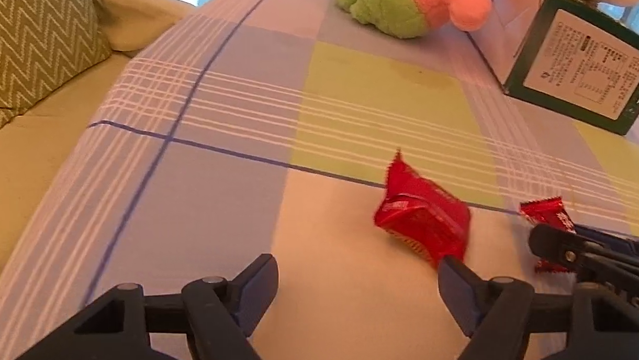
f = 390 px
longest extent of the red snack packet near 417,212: 5.2 cm
